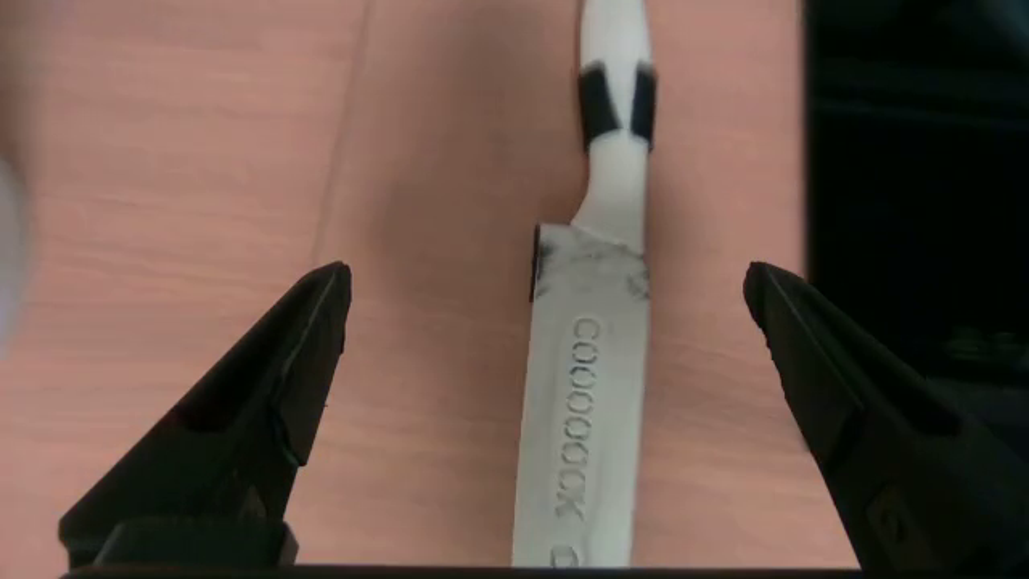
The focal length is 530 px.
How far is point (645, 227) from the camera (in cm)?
23.4
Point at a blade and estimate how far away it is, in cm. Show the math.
Pixel: (590, 290)
Endpoints: (536, 279), (648, 288)
Size in pixels = √((648 - 536)² + (288 - 279)²) = 112 px
True size ≈ 4.5 cm
Distance = focal length × true size / size in pixels = 530 × 4.5 / 112 = 21.3 cm
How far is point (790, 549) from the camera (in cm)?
19.9
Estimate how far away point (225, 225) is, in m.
0.236
